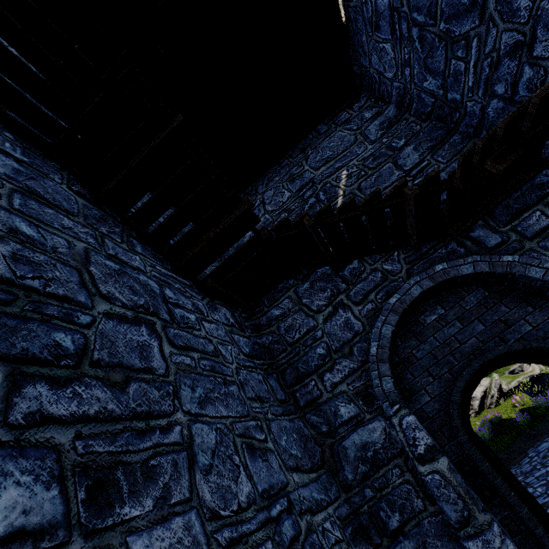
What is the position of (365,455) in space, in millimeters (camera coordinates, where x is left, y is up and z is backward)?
(-1394, -2768, -4188)

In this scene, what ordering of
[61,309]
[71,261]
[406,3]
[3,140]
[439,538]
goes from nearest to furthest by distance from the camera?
[61,309], [71,261], [3,140], [439,538], [406,3]

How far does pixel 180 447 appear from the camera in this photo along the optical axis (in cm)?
236

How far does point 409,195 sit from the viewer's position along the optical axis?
378 cm

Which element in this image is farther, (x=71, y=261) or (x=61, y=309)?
(x=71, y=261)

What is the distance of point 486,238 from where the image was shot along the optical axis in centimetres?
464

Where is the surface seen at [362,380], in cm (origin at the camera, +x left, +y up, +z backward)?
(-148, -178, -462)

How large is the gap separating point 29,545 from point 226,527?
1415 millimetres

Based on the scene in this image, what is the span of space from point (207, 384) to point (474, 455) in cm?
393

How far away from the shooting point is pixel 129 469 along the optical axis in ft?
6.19

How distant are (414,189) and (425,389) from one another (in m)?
3.26

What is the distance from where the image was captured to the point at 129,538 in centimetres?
162

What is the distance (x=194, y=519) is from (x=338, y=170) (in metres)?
6.77

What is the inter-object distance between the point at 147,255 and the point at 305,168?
15.7ft

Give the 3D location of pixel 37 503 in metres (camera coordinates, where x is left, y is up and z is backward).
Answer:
(1.21, -1.17, -1.40)

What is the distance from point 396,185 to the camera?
400cm

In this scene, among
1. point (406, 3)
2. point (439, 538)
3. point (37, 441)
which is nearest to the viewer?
point (37, 441)

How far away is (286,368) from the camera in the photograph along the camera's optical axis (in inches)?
207

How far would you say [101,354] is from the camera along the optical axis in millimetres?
2336

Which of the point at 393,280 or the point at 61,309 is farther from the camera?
the point at 393,280

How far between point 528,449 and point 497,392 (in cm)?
720

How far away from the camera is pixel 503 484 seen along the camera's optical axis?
3.70 metres
